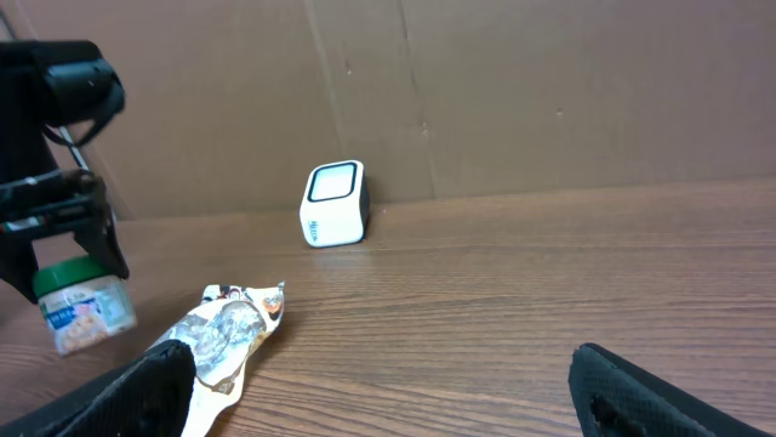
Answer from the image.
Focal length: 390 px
[request] The green-lidded jar on the left side of the tool?
[reply] Yes.
[request] How far is the green lid displaced sideways from the gripper fingers?
[reply] Just about 27.3 centimeters left.
[request] Estimate how much forward motion is left before the fingertips come level with the green-lidded jar.
[reply] Still 20.4 centimeters.
[request] How far ahead of your fingertips is the green lid, counting only the way the gripper faces?
[reply] That'd be 21.9 centimeters.
